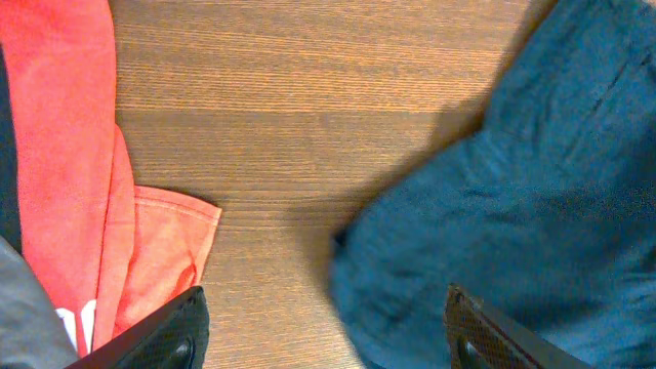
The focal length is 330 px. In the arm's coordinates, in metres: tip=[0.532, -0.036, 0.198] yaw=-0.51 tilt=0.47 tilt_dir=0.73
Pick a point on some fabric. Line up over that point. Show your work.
Fabric: at (518, 220)
Spot straight below the gripper: (289, 220)
Error right in the image ≈ 0.232 m
Error up in the image ≈ -0.002 m
Image right, in the arm's axes = (cos(yaw), sin(yaw)) = (cos(-0.51), sin(-0.51)) = (0.873, -0.488)
Image up, in the arm's axes = (-sin(yaw), cos(yaw)) = (0.488, 0.873)
Move = error right × image right + error up × image up = 0.232 × (0.873, -0.488) + (-0.002) × (0.488, 0.873) = (0.202, -0.115) m
Goal = tip + move = (0.532, -0.036) + (0.202, -0.115) = (0.734, -0.151) m
Distance to move = √(0.202² + (-0.115)²) = 0.232 m
Lined up already (within 0.02 m)? 0.232 ≥ 0.02, so no
